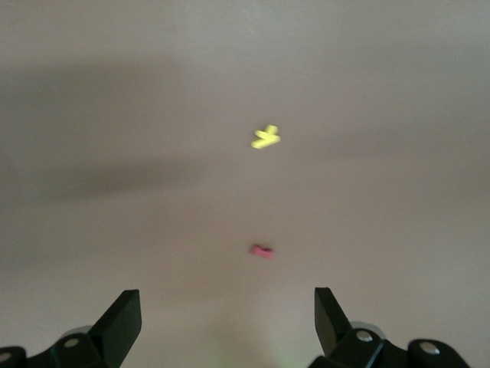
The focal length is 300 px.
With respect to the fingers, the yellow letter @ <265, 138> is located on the right.
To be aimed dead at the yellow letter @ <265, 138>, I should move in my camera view up.
